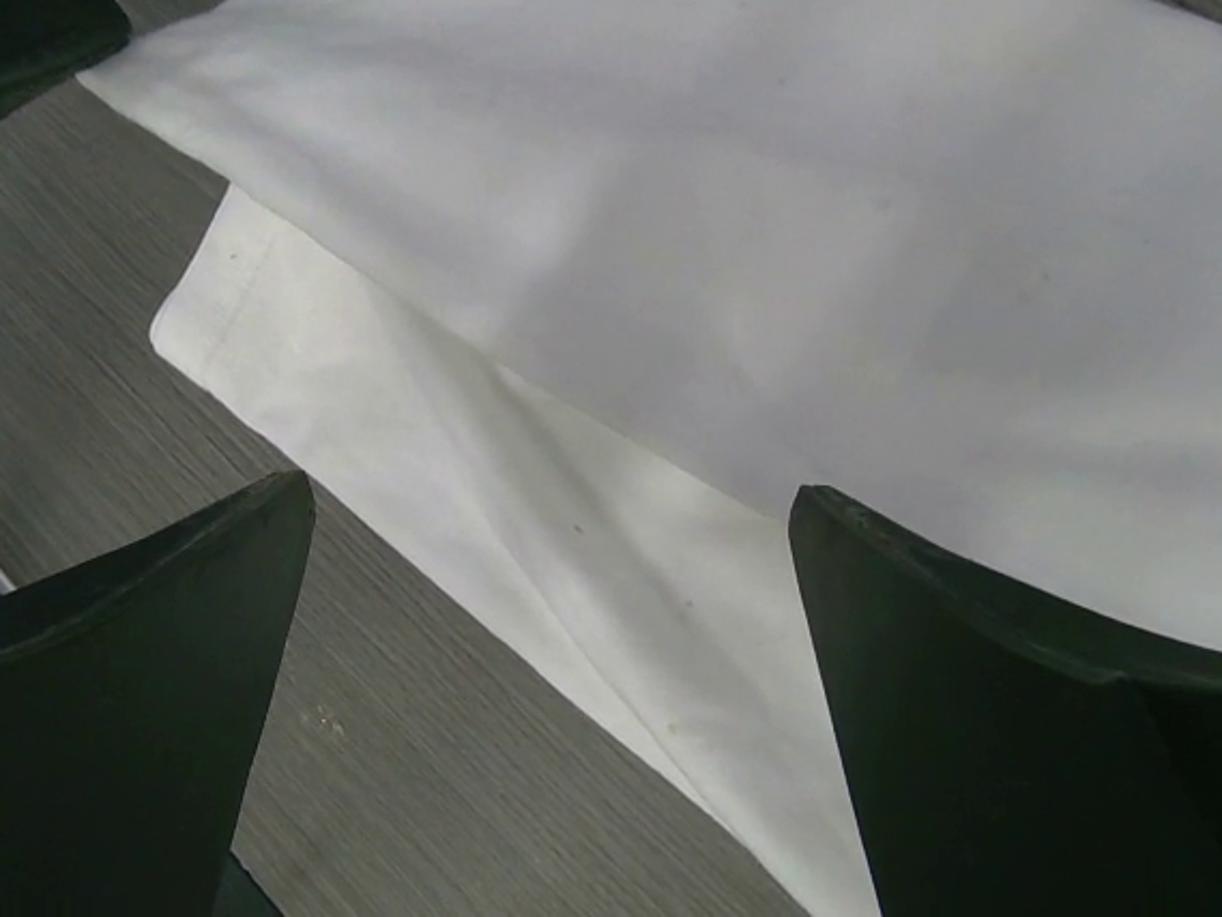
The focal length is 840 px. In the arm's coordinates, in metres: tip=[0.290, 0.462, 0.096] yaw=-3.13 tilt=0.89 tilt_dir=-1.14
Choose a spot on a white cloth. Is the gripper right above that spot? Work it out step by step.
White cloth: at (827, 187)
Spot straight below the gripper: (676, 451)
Offset right in the image ≈ 0.036 m
Offset up in the image ≈ 0.064 m
Image right, in the arm's axes = (cos(yaw), sin(yaw)) = (cos(-3.13), sin(-3.13)) = (-1.000, -0.012)
Image up, in the arm's axes = (-sin(yaw), cos(yaw)) = (0.012, -1.000)
Move = offset right × image right + offset up × image up = 0.036 × (-1.000, -0.012) + 0.064 × (0.012, -1.000) = (-0.035, -0.064) m
Target = tip + move = (0.290, 0.462) + (-0.035, -0.064) = (0.255, 0.398) m
Distance to move = √((-0.035)² + (-0.064)²) = 0.073 m
Lined up (within 0.02 m)? 0.073 ≥ 0.02, so no
